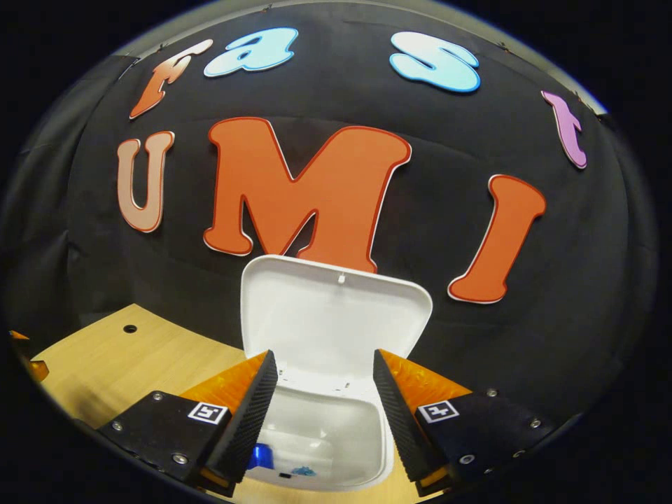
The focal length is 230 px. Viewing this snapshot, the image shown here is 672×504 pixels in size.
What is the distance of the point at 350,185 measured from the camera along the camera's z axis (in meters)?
0.32

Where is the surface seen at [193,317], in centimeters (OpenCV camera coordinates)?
(-40.9, 21.4, 52.6)

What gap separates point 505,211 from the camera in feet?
1.00

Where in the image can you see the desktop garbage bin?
[321, 428]

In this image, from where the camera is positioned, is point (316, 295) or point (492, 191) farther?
point (492, 191)

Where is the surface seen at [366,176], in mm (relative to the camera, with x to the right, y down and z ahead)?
(46, -128, 314)

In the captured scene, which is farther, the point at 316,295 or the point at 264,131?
the point at 264,131

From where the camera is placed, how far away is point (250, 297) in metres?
0.21

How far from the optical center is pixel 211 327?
1.733 feet

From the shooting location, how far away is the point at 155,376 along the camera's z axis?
1.170ft

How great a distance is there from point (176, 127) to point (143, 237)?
33.7 cm

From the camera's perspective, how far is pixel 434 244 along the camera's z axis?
35.3cm

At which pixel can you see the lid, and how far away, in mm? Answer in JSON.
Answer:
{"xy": [334, 318], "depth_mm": 203}

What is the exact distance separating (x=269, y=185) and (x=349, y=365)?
31.4 centimetres

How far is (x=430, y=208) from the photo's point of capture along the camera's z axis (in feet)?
1.08

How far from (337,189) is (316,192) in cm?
3.3

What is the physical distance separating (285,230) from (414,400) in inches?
13.08

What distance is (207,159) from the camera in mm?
327
